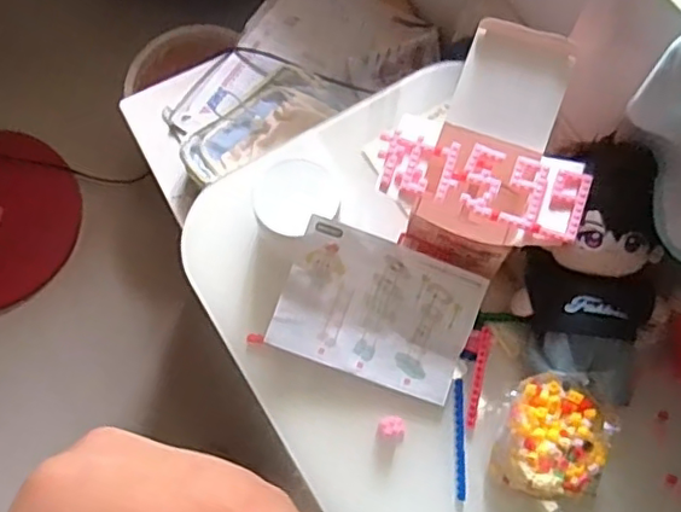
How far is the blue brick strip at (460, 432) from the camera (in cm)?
59.1
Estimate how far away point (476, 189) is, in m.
0.559
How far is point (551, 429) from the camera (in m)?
0.536
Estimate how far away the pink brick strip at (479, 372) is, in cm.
59.9
